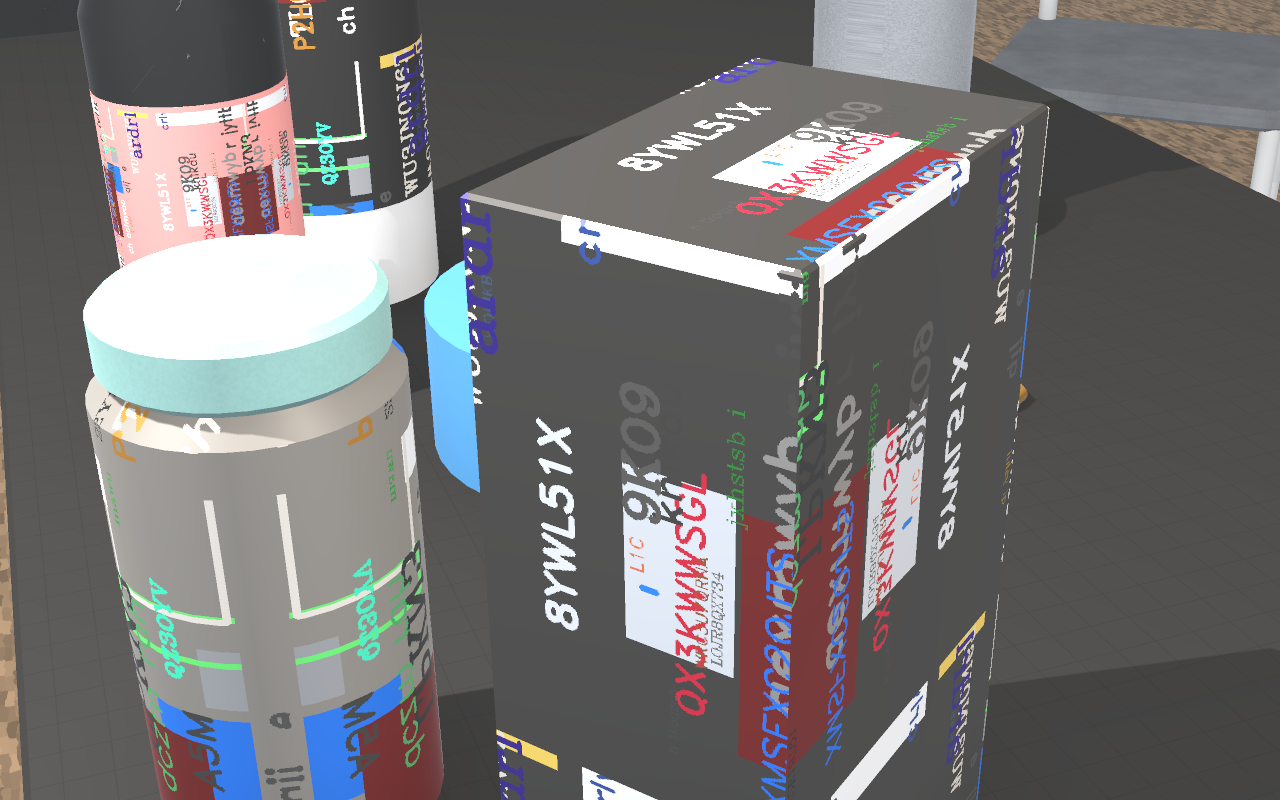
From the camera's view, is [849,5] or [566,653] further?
[849,5]

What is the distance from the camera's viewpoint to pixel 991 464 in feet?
1.063

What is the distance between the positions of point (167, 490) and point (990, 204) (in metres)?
0.161

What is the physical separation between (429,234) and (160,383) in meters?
0.353

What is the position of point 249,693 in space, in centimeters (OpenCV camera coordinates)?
(-7.9, 5.9, 32.9)

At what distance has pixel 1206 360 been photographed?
1.918ft

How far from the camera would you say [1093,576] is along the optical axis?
46.3 centimetres

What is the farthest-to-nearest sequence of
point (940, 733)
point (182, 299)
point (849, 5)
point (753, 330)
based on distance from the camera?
point (849, 5) → point (940, 733) → point (182, 299) → point (753, 330)

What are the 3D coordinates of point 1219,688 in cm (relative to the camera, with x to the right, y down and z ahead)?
(14.8, 7.4, 41.7)

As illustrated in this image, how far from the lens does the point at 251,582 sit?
0.317 m

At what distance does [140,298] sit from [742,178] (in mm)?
126

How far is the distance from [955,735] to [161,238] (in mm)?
293

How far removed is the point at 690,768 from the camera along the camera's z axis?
0.286 metres

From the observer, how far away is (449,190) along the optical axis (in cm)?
75.3

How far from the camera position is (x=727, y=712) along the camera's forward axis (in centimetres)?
27.5

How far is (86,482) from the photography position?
518mm

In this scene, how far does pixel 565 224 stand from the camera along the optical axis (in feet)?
0.829

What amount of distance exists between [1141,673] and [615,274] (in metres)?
0.235

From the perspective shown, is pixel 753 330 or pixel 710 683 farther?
pixel 710 683

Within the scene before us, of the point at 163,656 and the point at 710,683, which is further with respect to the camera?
the point at 163,656

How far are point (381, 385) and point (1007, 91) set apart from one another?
631mm

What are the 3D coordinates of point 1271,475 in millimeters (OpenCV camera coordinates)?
(198, 24, 512)

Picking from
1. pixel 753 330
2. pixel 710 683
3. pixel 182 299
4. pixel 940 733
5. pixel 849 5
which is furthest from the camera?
pixel 849 5
